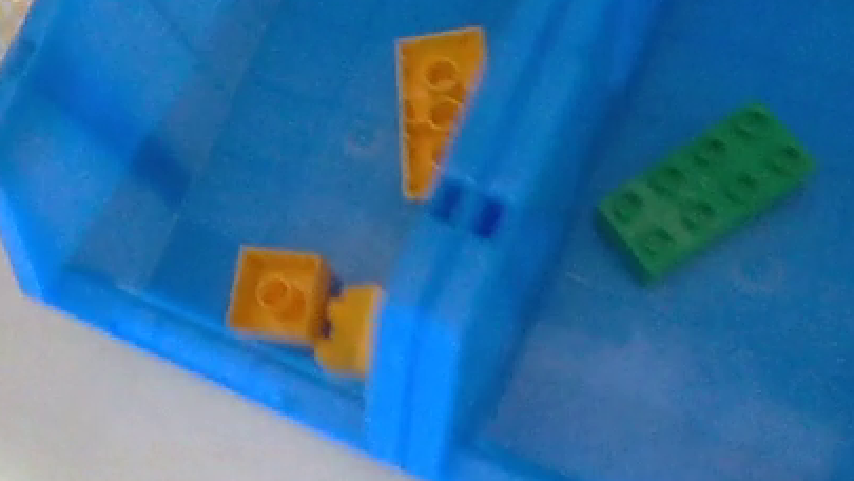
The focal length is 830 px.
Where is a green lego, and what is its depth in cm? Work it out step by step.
Location: (747, 161)
Endpoints: (619, 246), (791, 135)
Apparent size = sqrt((791 - 619)**2 + (246 - 135)**2) = 205 px
Actual size ~ 6.6 cm
Depth = focal length * actual size / apparent size = 830 * 6.6 / 205 = 26.7 cm
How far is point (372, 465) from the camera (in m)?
0.31
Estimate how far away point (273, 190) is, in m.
0.34
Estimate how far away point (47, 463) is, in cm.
34.6
